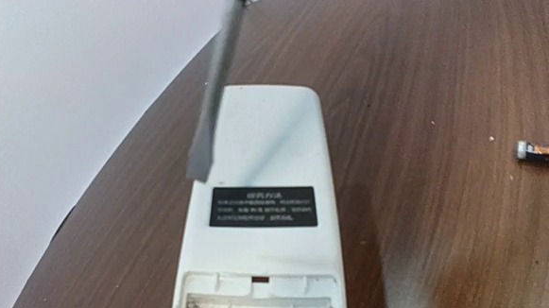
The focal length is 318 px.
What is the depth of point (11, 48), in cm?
41.0
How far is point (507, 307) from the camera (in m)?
0.097
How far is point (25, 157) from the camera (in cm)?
44.4
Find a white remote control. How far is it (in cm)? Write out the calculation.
Position in the image: (261, 234)
Endpoints: (183, 235), (339, 235)
Apparent span = 339 − 183 = 156 px
True span ≈ 5.3 cm
Depth = focal length × true span ÷ apparent span = 318 × 5.3 ÷ 156 = 10.8 cm
